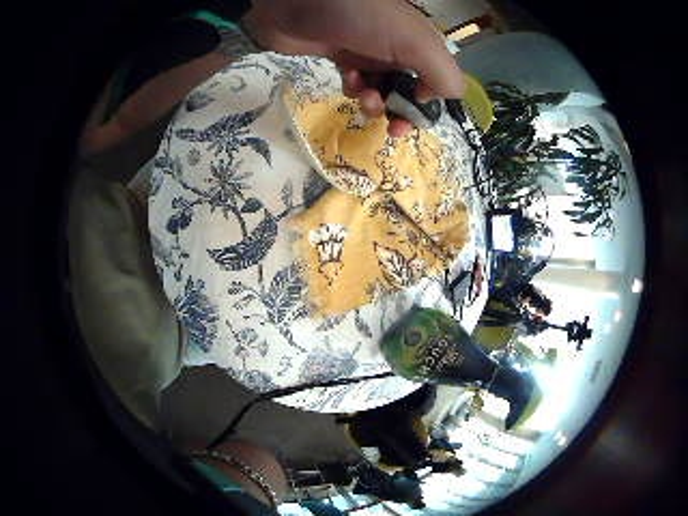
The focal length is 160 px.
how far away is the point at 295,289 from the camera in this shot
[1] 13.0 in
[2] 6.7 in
[2]
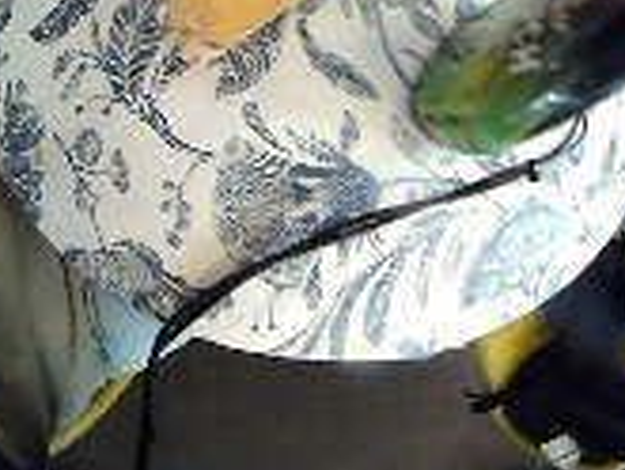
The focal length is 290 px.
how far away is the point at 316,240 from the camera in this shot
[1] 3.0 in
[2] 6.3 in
[2]
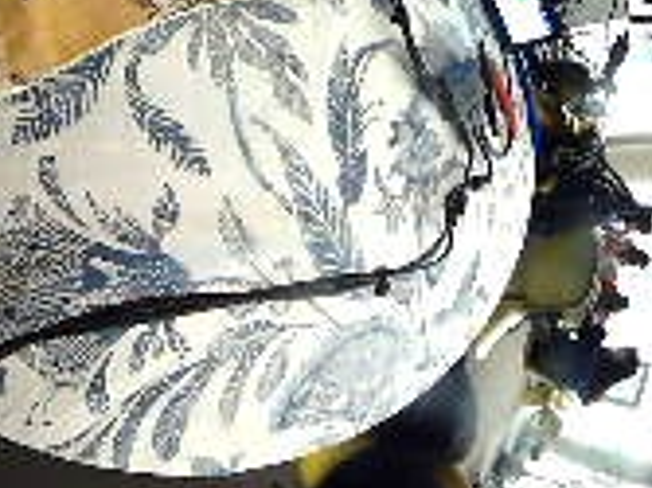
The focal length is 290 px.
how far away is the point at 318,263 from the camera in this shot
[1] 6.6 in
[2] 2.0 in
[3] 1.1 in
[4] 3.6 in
[1]
